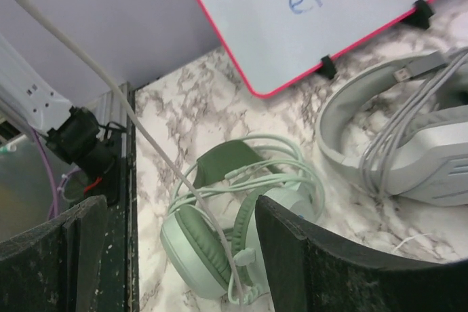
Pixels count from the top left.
<question>Can you say whether the gripper must move left to come in line with the grey-white headphones, which is not moving?
A: No
B: Yes</question>
<answer>A</answer>
<question>To open up space between the gripper and the whiteboard near (279, 34), which way should the gripper move sideways?
A: left
B: right</question>
<answer>A</answer>
<question>Within the camera frame, is the grey-white headphones situated up or down from the whiteboard near (279, 34)?
A: up
B: down</question>
<answer>B</answer>
